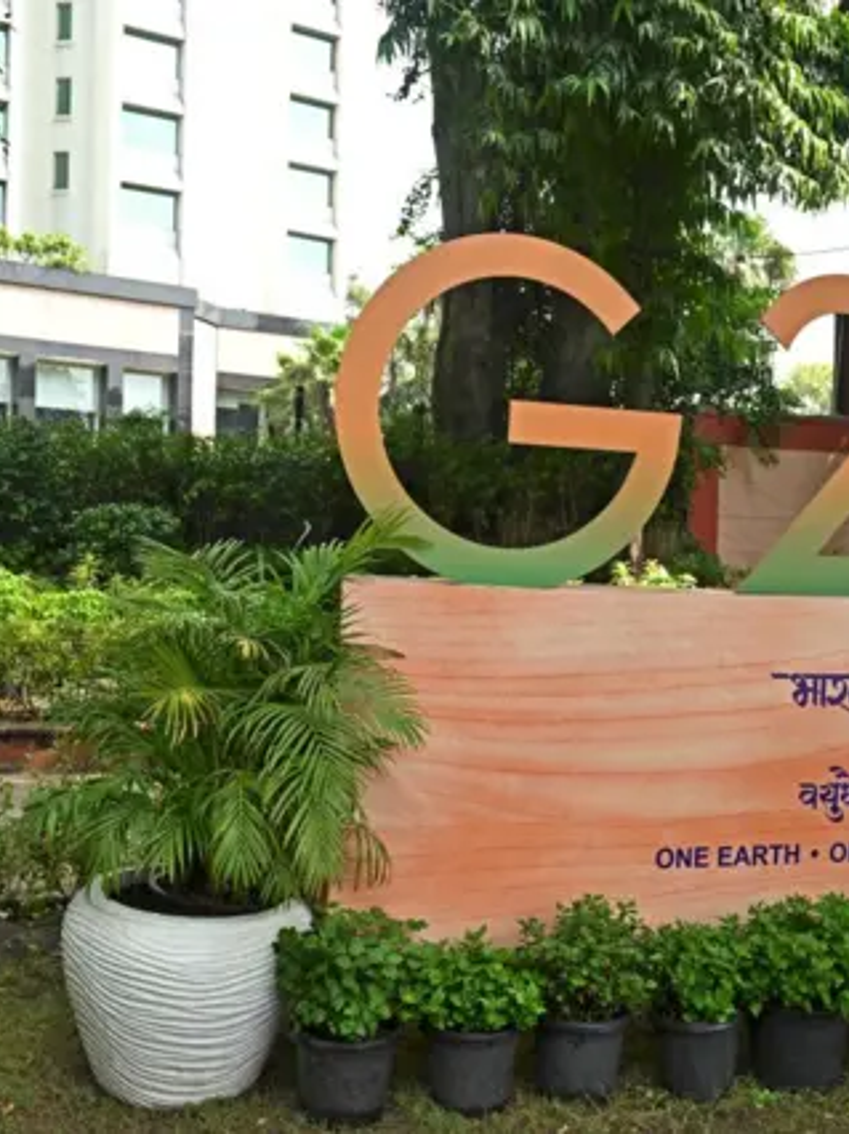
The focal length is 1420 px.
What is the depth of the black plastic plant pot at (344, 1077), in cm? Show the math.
Opposite edges: (295, 1077), (393, 1077)
Actual span ≈ 26.8 cm
Apparent span = 393 - 295 = 98 px
Depth = focal length × actual span / apparent span = 1420 × 26.8 / 98 = 388.3 cm
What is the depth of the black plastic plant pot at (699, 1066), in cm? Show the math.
Opposite edges: (699, 1021), (699, 1102)
Actual span ≈ 23.5 cm
Apparent span = 1102 - 1021 = 81 px
Depth = focal length × actual span / apparent span = 1420 × 23.5 / 81 = 412.0 cm
